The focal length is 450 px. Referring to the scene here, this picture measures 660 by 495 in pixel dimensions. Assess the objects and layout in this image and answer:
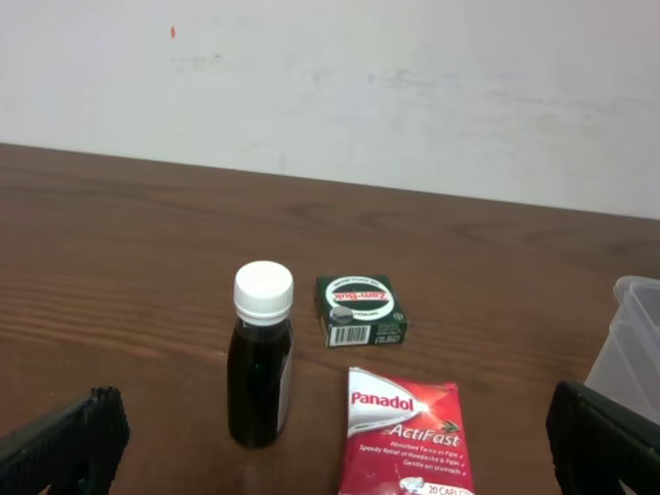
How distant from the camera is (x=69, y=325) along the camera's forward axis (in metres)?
0.335

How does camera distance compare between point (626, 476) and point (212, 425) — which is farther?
point (212, 425)

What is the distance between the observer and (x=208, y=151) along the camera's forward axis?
1.979 ft

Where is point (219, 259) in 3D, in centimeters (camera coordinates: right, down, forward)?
(-10.7, 1.1, 43.2)

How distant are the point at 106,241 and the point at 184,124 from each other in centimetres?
21.6

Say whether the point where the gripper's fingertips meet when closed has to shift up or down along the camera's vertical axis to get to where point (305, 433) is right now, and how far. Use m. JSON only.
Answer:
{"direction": "down", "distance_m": 0.083}

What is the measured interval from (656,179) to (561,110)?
17.0cm

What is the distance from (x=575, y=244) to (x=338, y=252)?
294 mm

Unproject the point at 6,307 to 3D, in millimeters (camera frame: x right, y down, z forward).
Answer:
(-253, 47, 344)

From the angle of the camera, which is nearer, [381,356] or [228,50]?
[381,356]

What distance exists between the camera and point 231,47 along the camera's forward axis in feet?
1.739

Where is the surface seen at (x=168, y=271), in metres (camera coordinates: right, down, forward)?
(-0.148, 0.022, 0.406)

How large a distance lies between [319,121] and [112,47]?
0.268 metres

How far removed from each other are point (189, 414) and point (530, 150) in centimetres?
50.9

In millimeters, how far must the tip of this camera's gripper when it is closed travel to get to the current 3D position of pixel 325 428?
206

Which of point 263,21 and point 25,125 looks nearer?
point 263,21

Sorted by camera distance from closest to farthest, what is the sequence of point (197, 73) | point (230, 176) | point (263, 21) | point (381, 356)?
point (381, 356), point (263, 21), point (197, 73), point (230, 176)

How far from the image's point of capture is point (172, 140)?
59.8 cm

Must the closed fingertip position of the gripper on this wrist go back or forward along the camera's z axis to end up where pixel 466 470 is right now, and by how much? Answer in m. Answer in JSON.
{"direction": "forward", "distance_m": 0.138}

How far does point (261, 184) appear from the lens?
0.583 m

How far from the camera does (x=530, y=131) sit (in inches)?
22.08

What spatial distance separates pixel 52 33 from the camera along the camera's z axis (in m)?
0.536

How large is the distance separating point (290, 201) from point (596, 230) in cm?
39.3

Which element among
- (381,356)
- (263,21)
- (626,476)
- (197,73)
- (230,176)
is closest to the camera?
(626,476)

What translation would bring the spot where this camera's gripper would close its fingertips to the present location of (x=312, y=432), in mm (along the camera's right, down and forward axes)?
(-9, 82, 185)

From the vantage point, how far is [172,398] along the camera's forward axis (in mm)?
290

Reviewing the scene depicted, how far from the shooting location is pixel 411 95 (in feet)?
1.789
